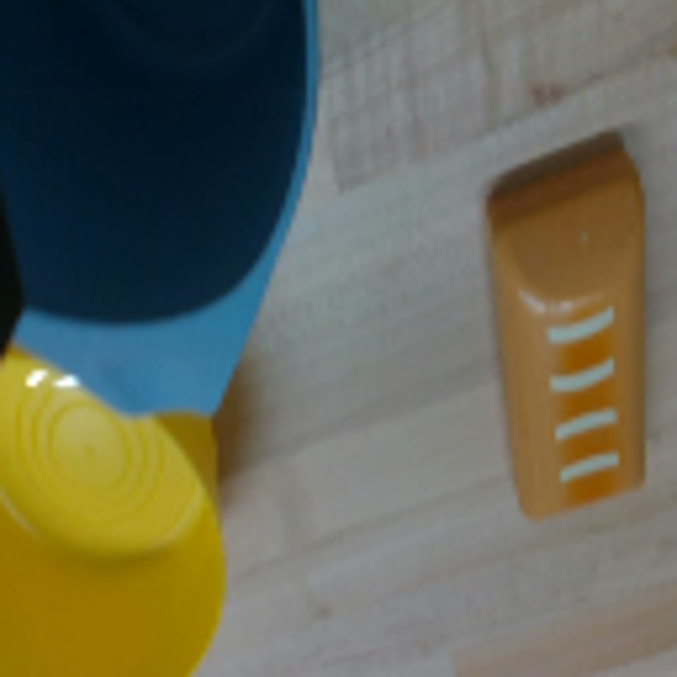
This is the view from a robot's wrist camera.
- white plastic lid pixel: Not in this picture.
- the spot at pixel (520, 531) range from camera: 27.5cm.
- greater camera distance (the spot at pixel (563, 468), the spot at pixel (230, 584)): The spot at pixel (230, 584).
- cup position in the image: (92, 542)
